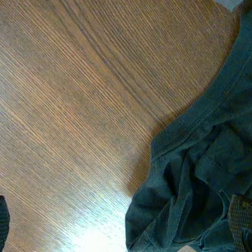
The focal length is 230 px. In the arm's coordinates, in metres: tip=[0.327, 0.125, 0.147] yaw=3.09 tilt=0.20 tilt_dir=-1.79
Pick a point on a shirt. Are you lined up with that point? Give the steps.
Shirt: at (211, 168)
Spot straight below the gripper: (115, 120)
Offset right in the image ≈ 0.105 m
Offset up in the image ≈ -0.049 m
Image right, in the arm's axes = (cos(yaw), sin(yaw)) = (cos(3.09), sin(3.09)) = (-0.999, 0.052)
Image up, in the arm's axes = (-sin(yaw), cos(yaw)) = (-0.052, -0.999)
Move = offset right × image right + offset up × image up = 0.105 × (-0.999, 0.052) + (-0.049) × (-0.052, -0.999) = (-0.102, 0.054) m
Target = tip + move = (0.327, 0.125) + (-0.102, 0.054) = (0.225, 0.179) m
Length of the move = √((-0.102)² + 0.054²) = 0.115 m
Lined up (within 0.02 m)? 0.115 ≥ 0.02, so no
